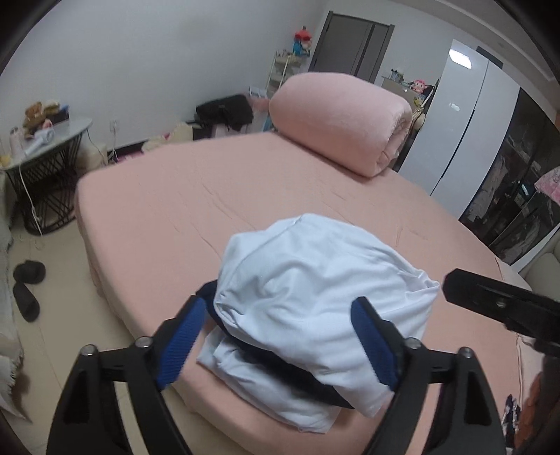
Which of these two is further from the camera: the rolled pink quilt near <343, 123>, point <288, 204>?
rolled pink quilt near <343, 123>
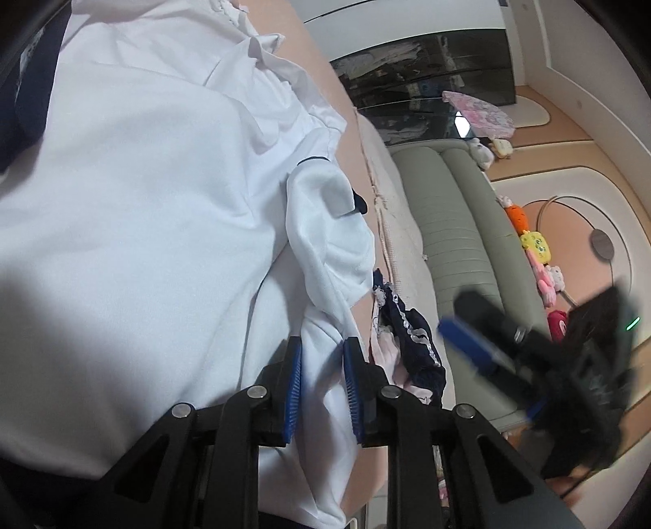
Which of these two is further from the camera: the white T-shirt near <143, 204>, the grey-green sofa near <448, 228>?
grey-green sofa
